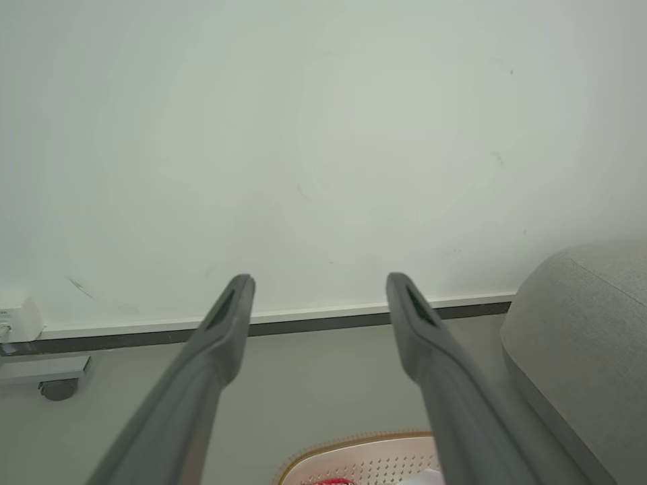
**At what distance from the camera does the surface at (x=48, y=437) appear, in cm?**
53.7

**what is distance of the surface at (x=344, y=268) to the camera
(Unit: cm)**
76.1

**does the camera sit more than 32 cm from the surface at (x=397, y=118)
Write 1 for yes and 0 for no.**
1

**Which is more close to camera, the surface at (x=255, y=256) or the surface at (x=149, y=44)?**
surface at (x=149, y=44)

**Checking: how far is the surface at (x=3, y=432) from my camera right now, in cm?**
53.5

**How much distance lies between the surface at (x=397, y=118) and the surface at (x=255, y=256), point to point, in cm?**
39.8

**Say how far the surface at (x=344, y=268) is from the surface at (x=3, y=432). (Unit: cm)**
73.2

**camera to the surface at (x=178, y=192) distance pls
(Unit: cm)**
61.6

